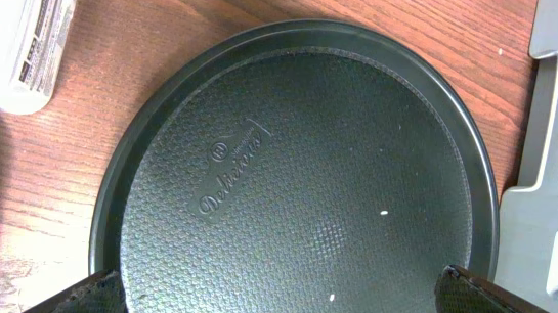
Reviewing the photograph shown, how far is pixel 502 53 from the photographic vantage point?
1.195 feet

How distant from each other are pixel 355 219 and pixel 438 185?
0.098 m

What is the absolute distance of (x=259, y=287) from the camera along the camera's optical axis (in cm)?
26.1

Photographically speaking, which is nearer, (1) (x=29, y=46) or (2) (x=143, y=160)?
(1) (x=29, y=46)

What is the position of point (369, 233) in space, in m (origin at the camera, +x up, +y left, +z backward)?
(-0.070, -0.081, -0.296)

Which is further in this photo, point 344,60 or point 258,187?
point 344,60

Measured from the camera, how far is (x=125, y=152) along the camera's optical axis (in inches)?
8.78

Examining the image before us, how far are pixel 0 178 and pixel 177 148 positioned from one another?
111 millimetres

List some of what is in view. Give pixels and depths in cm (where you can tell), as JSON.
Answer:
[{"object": "clear tub", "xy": [2, 44]}, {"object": "large round black tray", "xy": [299, 187], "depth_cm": 27.6}]

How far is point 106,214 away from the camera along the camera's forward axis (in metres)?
0.222

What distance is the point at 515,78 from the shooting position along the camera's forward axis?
0.370 metres

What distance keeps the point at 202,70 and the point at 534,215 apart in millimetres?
341

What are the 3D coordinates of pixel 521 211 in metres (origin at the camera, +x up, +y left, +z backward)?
(-0.056, -0.248, -0.334)

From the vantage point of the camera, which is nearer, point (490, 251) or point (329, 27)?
point (329, 27)

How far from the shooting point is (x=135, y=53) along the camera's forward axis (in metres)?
0.241

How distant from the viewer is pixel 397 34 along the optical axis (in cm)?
31.8

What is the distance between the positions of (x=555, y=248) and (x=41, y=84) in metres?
0.424

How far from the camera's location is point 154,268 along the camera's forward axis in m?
0.236
